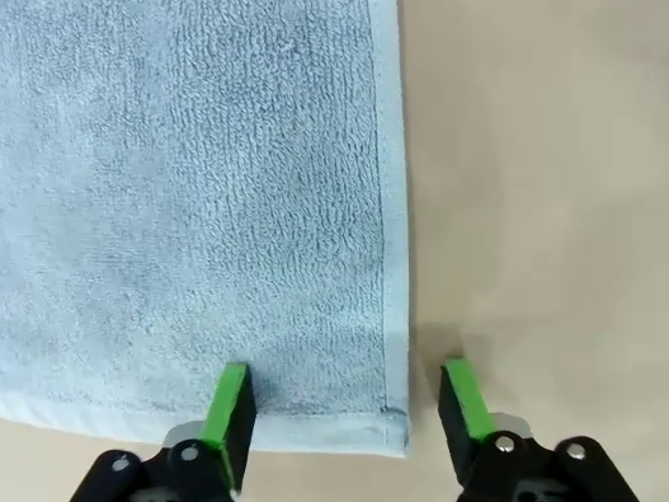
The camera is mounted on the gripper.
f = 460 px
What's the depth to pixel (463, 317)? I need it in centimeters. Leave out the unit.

13.9

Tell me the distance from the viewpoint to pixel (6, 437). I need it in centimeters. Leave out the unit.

17.8

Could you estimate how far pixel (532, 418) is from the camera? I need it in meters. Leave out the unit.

0.153

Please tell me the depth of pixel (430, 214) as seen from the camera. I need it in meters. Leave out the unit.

0.128

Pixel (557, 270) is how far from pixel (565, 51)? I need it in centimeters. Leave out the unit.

6.6

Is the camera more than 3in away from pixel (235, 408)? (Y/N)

Y

